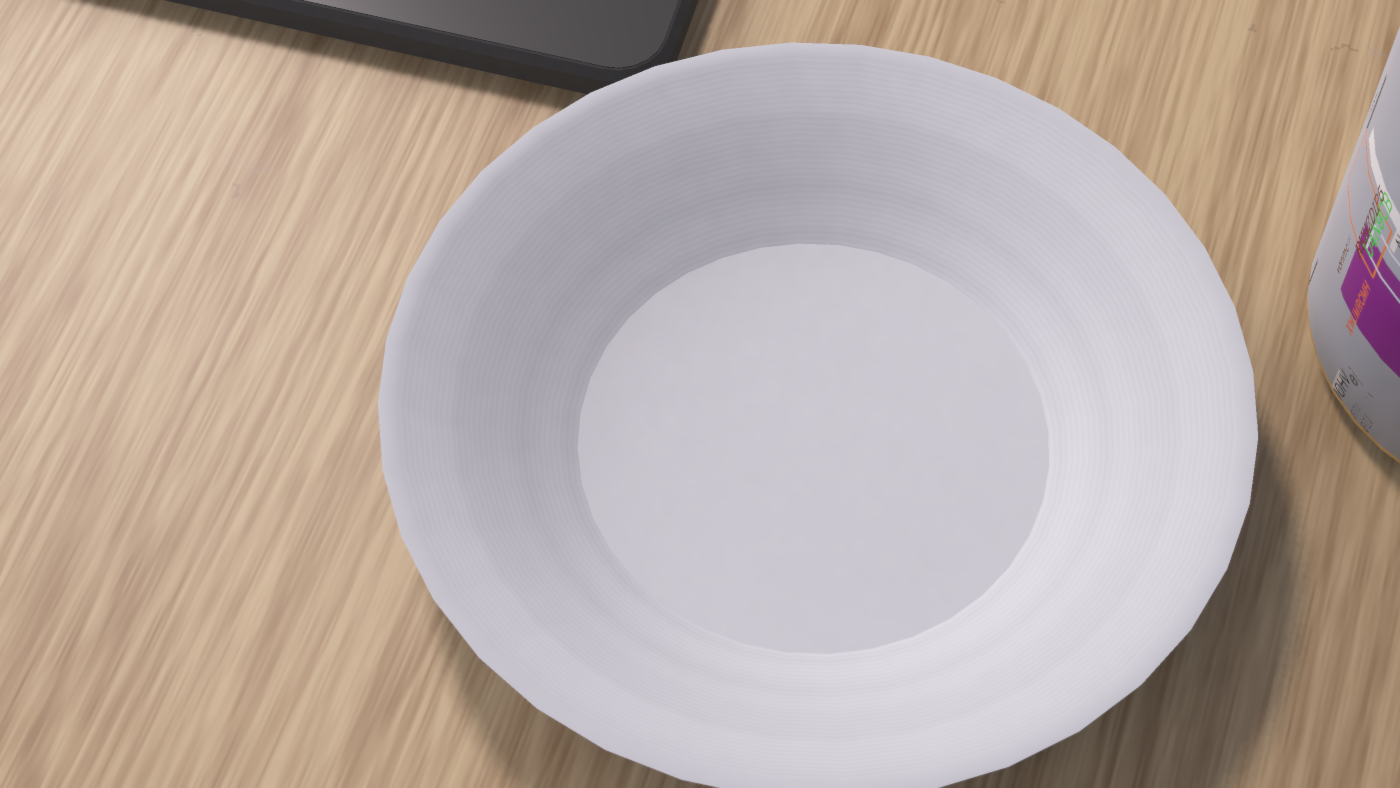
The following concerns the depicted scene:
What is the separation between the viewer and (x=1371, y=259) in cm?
38.7

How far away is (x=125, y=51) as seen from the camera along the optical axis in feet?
1.507

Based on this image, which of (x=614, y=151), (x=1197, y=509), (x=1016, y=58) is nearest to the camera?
(x=1197, y=509)

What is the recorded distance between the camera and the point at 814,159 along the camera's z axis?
0.432 meters

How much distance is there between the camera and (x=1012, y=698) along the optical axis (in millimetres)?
375

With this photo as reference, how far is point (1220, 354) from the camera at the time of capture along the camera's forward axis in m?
0.401

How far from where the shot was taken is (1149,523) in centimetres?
39.2

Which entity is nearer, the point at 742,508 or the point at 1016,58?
the point at 742,508

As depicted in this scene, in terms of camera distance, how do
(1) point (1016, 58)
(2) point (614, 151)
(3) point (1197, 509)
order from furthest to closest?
1. (1) point (1016, 58)
2. (2) point (614, 151)
3. (3) point (1197, 509)

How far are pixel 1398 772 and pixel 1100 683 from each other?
0.053 metres

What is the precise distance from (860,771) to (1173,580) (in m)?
0.058

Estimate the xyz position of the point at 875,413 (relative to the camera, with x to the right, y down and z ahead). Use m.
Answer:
(0.029, 0.003, 0.414)

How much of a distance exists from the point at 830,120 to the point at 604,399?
6.4 cm

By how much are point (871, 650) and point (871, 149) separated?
9.2 centimetres

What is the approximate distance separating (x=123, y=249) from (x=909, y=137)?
0.457 feet

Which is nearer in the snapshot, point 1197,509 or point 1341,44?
point 1197,509

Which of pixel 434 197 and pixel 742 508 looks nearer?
pixel 742 508

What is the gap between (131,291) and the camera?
432mm

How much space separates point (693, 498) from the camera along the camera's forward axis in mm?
406

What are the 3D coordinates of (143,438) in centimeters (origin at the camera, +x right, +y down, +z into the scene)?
(-9.3, 0.7, 41.7)

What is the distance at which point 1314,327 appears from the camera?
1.373 feet

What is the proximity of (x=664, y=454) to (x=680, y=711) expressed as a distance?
5.2 cm

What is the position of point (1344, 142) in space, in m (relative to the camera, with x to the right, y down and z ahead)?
(0.116, -0.045, 0.447)
